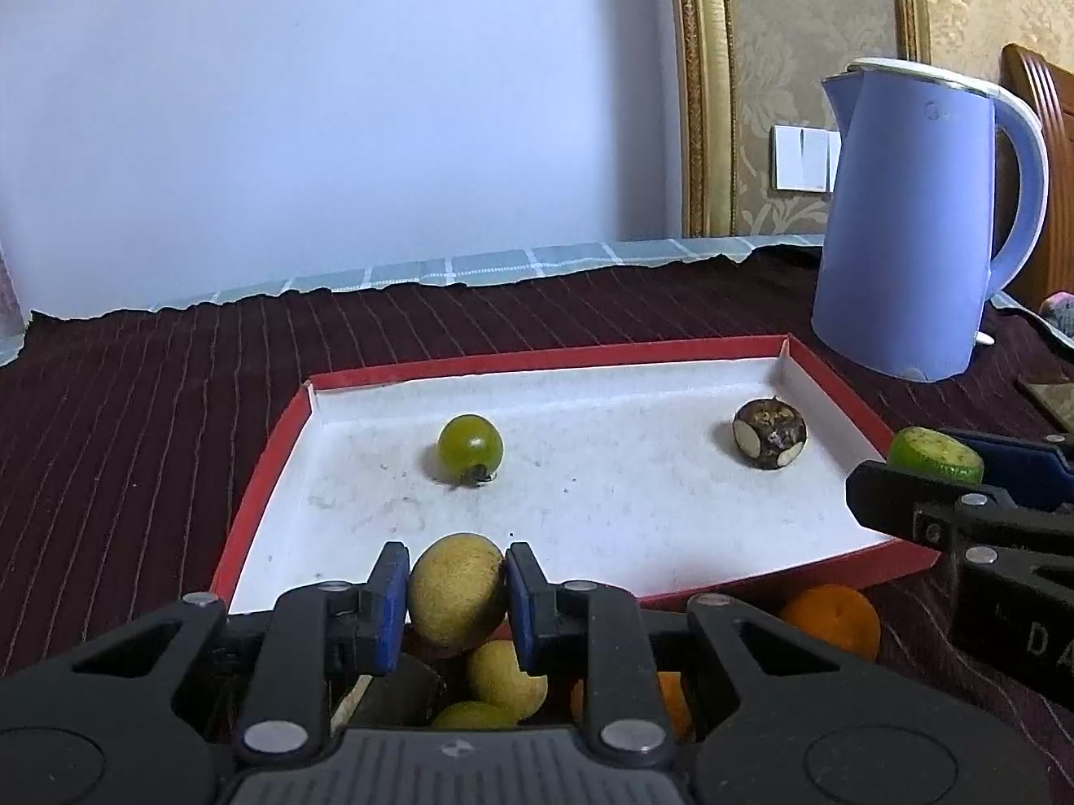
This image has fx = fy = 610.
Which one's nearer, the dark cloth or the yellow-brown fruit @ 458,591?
Looking at the dark cloth and the yellow-brown fruit @ 458,591, the camera sits closer to the yellow-brown fruit.
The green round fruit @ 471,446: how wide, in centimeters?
The physical width of the green round fruit @ 471,446 comes out to 3cm.
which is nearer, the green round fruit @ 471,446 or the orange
Between the green round fruit @ 471,446 and the orange, the lens is nearest to the orange.
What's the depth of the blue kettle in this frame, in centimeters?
Along the camera's viewing axis, the blue kettle is 32cm out.
